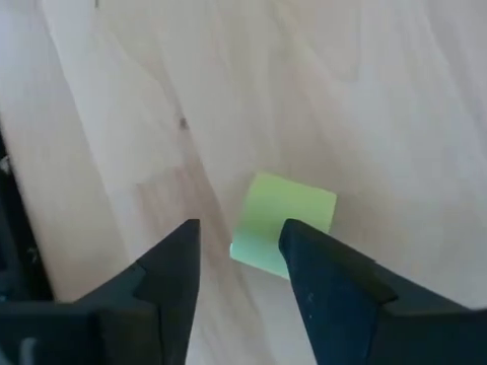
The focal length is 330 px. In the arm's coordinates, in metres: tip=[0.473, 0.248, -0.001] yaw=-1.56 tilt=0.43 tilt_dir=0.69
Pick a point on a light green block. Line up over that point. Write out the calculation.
Light green block: at (290, 207)
Spot straight below the gripper: (248, 238)
Offset right in the image ~ 0.013 m
Offset up in the image ~ 0.011 m
Image right, in the arm's axes = (cos(yaw), sin(yaw)) = (cos(-1.56), sin(-1.56)) = (0.011, -1.000)
Image up, in the arm's axes = (-sin(yaw), cos(yaw)) = (1.000, 0.011)
Move = offset right * image right + offset up * image up = 0.013 * (0.011, -1.000) + 0.011 * (1.000, 0.011) = (0.011, -0.013) m
New position = tip + move = (0.473, 0.248) + (0.011, -0.013) = (0.484, 0.235) m
Distance to move = sqrt(0.011**2 + (-0.013)**2) = 0.017 m
Lined up before moving (within 0.02 m)? 0.017 < 0.02, so yes
